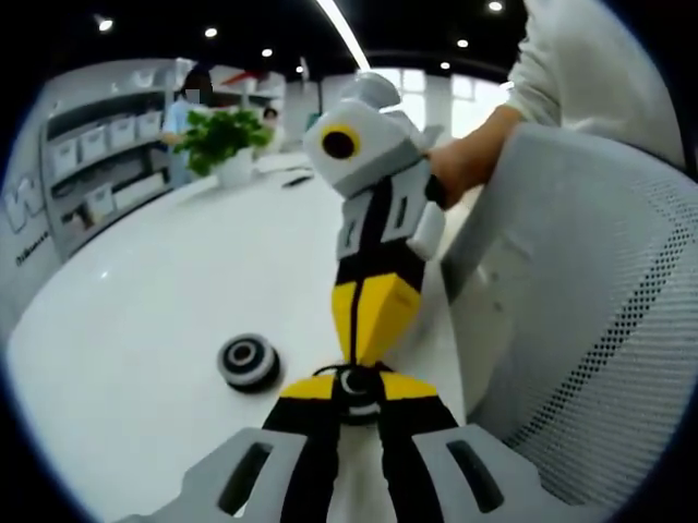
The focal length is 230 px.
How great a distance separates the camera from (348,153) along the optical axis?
5.66 inches

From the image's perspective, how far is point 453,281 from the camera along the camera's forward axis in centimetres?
24.6

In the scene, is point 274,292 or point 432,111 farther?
point 432,111

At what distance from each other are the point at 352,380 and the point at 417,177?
0.129m

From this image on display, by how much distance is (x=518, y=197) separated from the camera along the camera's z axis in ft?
0.588

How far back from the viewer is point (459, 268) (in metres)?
0.243

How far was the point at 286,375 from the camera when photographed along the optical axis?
14.2 cm

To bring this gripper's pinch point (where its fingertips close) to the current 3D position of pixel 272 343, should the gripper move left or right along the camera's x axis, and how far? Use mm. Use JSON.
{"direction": "left", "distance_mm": 67}

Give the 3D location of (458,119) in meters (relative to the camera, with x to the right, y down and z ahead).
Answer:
(2.215, -3.143, 3.824)

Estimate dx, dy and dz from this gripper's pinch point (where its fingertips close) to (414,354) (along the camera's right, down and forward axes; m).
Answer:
(0.041, 0.005, 0.041)

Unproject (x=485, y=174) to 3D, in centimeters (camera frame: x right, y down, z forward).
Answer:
(14.5, -10.2, 21.2)

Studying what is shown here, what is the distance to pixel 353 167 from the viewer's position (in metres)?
0.153

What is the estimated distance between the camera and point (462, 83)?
3367 mm

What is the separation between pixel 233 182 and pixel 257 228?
1.559ft

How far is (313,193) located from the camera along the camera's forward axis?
0.518m

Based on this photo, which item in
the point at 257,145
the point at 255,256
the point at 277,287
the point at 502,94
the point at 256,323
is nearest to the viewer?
the point at 256,323

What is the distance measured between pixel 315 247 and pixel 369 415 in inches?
8.70

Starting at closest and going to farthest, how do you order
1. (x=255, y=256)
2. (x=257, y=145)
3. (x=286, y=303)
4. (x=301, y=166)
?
(x=286, y=303)
(x=255, y=256)
(x=257, y=145)
(x=301, y=166)

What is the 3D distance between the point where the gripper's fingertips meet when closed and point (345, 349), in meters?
0.017

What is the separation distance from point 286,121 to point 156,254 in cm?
518.7

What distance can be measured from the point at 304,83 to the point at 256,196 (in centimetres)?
174.8

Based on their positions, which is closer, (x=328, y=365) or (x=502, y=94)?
(x=328, y=365)

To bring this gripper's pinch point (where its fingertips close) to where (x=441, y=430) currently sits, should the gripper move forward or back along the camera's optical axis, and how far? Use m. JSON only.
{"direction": "back", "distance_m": 0.061}

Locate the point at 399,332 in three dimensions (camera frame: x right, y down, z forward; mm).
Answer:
(24, 34, 118)

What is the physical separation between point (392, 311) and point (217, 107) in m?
3.691

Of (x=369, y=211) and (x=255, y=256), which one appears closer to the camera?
(x=369, y=211)

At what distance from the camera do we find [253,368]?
125 mm
